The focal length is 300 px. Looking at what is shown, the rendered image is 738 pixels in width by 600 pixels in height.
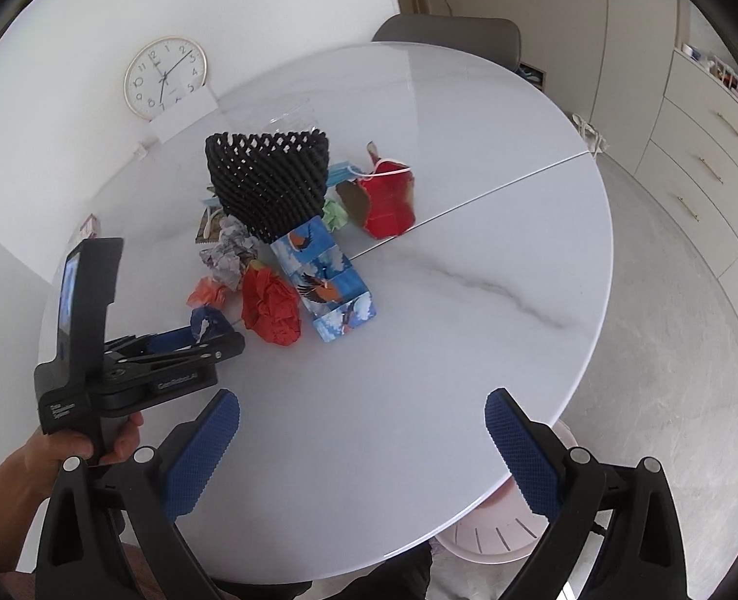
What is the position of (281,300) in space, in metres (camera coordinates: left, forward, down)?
(0.069, 0.232, 0.000)

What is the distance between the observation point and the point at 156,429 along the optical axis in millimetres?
240

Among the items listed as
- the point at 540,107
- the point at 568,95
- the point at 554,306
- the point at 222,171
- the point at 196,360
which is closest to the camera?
the point at 196,360

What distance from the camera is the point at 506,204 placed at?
0.28m

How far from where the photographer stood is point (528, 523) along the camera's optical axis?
1.148 feet

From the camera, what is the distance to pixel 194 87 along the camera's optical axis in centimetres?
56.4

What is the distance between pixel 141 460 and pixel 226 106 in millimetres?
841

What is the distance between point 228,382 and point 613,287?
4.418 feet

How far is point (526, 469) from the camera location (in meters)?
0.07

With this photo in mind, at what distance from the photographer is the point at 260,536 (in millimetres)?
181

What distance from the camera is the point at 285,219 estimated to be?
0.831ft

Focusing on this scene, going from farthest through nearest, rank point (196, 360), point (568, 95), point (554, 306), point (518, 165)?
point (568, 95)
point (518, 165)
point (554, 306)
point (196, 360)

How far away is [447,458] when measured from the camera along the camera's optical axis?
0.19 metres

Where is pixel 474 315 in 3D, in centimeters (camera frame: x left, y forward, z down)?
(-8.7, 23.8, 1.3)

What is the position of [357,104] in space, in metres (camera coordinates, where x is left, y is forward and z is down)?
(0.017, 0.441, -0.337)

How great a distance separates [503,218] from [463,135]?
0.16 m

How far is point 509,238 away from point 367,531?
28.2 cm

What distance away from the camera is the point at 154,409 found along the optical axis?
9.89 inches

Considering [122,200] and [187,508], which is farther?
[122,200]

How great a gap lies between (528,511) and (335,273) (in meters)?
0.53

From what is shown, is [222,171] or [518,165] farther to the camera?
[518,165]

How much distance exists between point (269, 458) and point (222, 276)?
0.534 feet

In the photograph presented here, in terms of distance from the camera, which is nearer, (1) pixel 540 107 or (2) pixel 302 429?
(2) pixel 302 429
